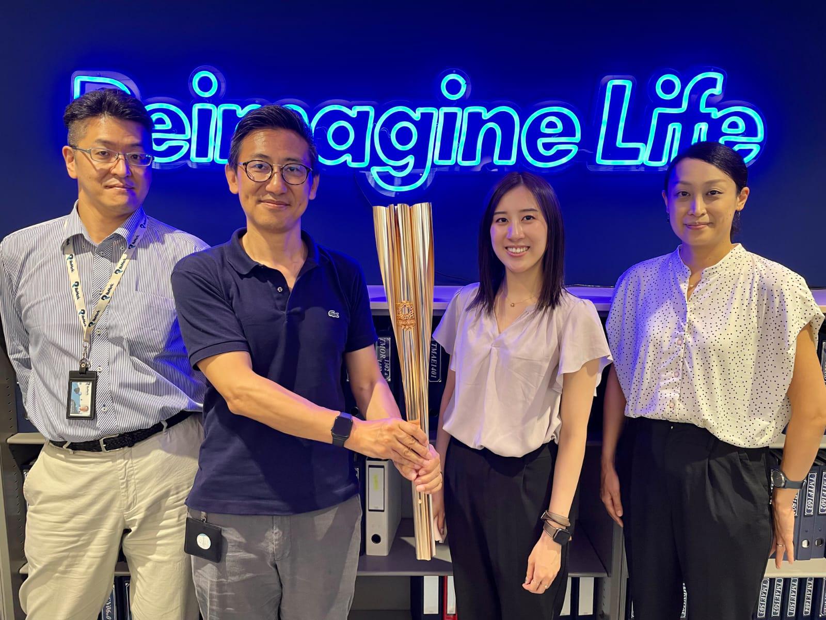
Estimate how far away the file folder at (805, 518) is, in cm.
205.7
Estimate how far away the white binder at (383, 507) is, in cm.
204.7
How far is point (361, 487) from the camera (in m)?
2.059
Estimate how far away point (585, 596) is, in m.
2.144
